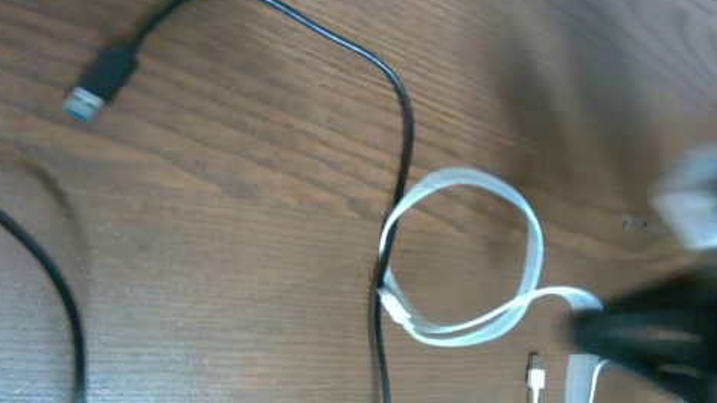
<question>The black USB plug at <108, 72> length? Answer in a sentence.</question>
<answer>The length of the black USB plug at <108, 72> is about 4.5 centimetres.</answer>
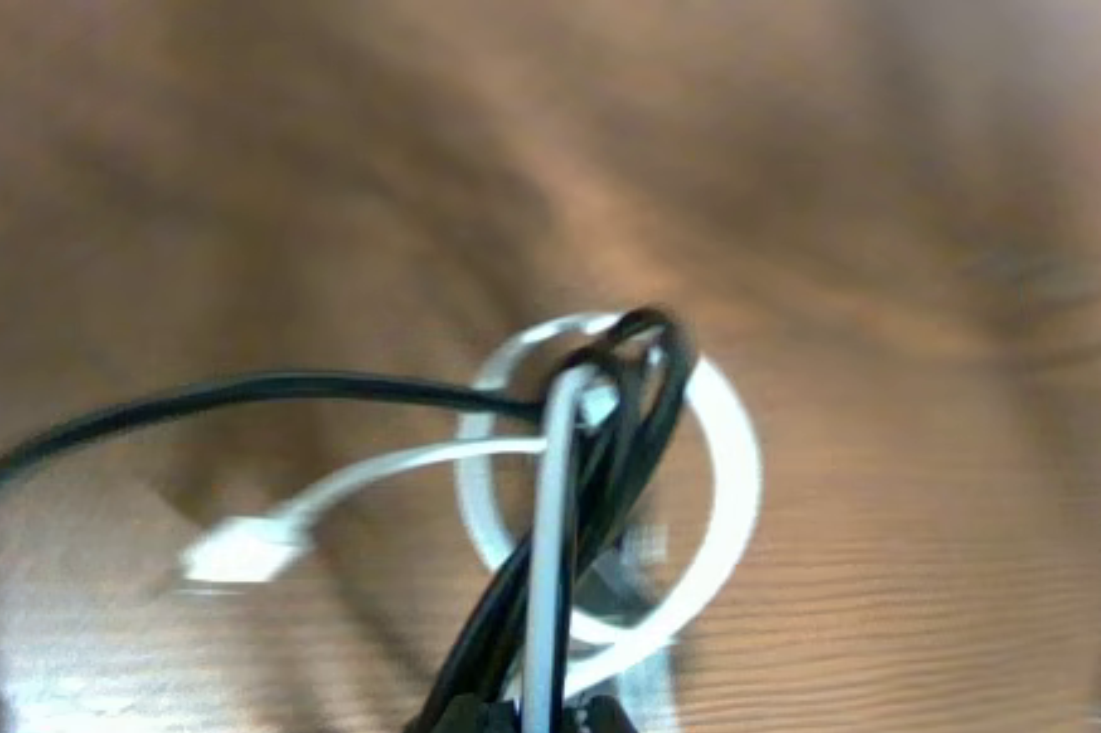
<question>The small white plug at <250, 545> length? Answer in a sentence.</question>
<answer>The length of the small white plug at <250, 545> is about 2.7 centimetres.</answer>
